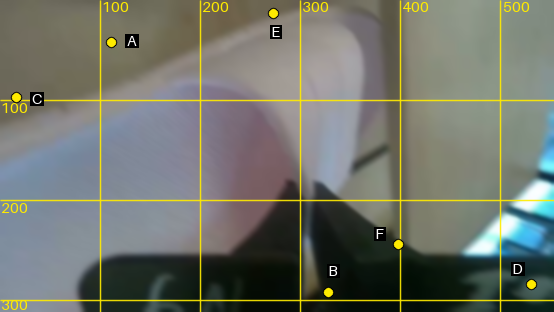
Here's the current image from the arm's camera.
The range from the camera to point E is 9 inches.
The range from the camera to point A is 7 inches.
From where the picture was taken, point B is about 3 inches away.
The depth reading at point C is 6 inches.
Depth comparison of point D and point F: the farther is point F.
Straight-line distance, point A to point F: 8 inches.
